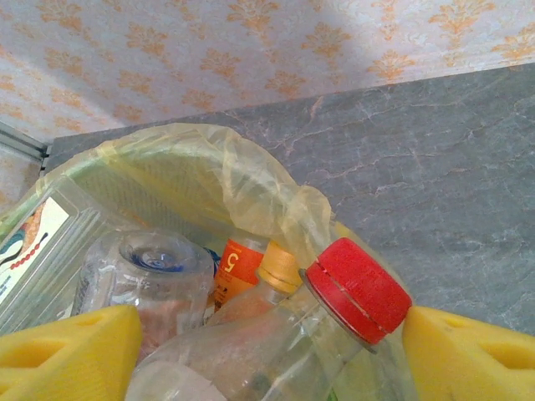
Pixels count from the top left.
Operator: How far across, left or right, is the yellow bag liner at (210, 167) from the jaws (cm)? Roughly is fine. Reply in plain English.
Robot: 3 centimetres to the left.
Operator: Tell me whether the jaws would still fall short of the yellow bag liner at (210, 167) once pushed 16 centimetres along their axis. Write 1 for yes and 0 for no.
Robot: 0
